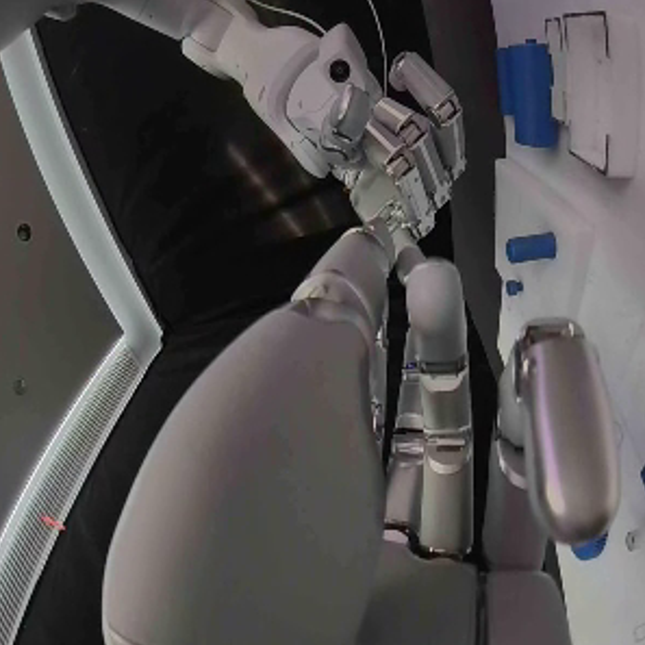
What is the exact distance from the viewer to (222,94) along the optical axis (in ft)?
3.334

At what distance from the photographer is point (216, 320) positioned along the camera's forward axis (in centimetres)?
158.7

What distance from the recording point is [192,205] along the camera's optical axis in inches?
50.77

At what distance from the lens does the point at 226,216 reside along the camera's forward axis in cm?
130.0

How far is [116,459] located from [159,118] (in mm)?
1289

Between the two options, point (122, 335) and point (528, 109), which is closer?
point (528, 109)

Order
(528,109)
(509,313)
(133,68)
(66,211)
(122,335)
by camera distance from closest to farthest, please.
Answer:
(528,109) → (509,313) → (133,68) → (66,211) → (122,335)

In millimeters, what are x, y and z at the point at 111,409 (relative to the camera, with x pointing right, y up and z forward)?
(-1171, -359, 1349)

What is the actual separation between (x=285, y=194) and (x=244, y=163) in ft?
0.673

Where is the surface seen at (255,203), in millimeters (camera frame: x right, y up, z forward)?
(-296, 428, 1255)

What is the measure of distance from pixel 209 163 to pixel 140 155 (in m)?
0.376

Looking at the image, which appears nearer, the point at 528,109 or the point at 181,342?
the point at 528,109

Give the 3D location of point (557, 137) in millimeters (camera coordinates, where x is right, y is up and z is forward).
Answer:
(172, 114, 164)

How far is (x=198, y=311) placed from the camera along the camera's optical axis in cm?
162.9

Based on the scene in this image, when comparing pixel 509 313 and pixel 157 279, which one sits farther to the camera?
pixel 157 279

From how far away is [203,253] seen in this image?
4.655ft

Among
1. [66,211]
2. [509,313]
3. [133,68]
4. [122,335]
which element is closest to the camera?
[509,313]

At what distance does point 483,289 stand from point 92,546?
1.564 metres

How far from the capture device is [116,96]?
1.019 meters

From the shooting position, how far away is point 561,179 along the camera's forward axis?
0.563 feet

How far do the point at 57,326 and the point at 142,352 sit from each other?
519mm

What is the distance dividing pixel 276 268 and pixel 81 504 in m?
1.384

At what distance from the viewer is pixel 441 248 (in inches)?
48.00
